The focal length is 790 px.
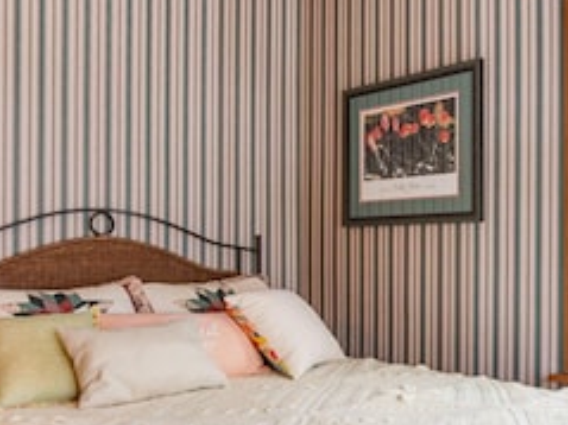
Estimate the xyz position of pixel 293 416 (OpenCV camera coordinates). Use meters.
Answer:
(0.03, 0.52, 1.97)

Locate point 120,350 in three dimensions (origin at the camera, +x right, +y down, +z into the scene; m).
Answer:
(-0.48, 0.41, 2.31)

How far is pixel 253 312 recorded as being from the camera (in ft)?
9.36

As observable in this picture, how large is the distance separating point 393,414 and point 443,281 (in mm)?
1209

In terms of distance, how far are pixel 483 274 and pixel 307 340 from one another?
0.73 meters

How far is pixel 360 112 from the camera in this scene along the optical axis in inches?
137

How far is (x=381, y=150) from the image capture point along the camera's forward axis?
3381 mm

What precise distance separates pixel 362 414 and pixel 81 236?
154 cm

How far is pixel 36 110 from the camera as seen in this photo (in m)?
3.01

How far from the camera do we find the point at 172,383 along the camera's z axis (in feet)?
7.62

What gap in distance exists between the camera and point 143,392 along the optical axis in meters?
2.25

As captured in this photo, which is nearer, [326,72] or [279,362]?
[279,362]

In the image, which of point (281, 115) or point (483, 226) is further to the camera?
point (281, 115)

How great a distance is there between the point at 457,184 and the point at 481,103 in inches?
12.6

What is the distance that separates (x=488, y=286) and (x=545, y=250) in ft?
0.94

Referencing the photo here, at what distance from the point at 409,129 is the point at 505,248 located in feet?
2.21

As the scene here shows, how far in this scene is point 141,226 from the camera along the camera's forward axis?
3246 mm

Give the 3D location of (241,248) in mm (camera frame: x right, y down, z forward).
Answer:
(-188, 165, 3542)

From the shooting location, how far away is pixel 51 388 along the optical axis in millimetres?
2267

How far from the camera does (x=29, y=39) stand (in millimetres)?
3003
